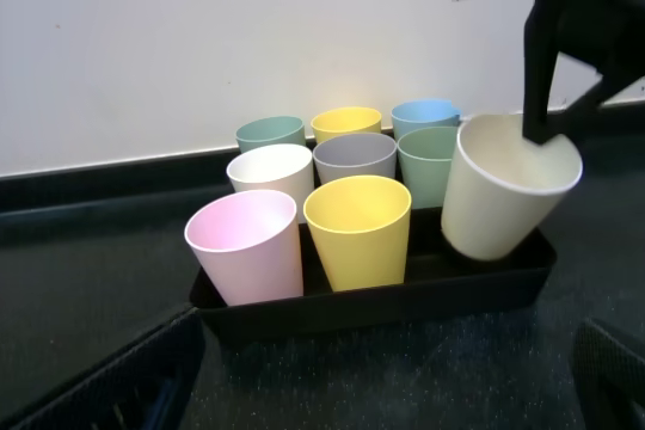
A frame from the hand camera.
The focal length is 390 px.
From the camera's view, can you rule out the pink cup near [240, 232] being to the right of the pale green cup near [427, 145]?
a: yes
b: no
a

To drop the pale green cup near [427, 145] out of the shot soonest, which way should the camera pan, left or right?
a: right
b: left
b

To find the black tray near [455, 286] in a copy of this photo rotated 180 degrees, should you look on the left or right?
a: right
b: left
b

